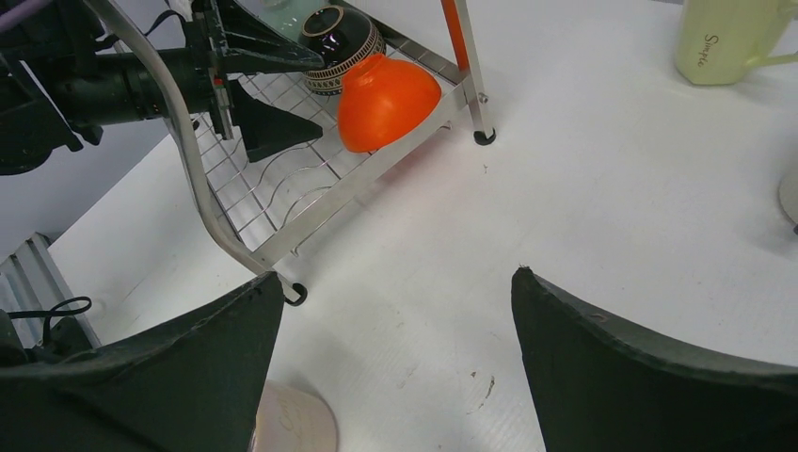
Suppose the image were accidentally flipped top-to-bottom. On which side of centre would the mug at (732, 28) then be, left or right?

Right.

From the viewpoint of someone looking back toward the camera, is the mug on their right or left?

Left.

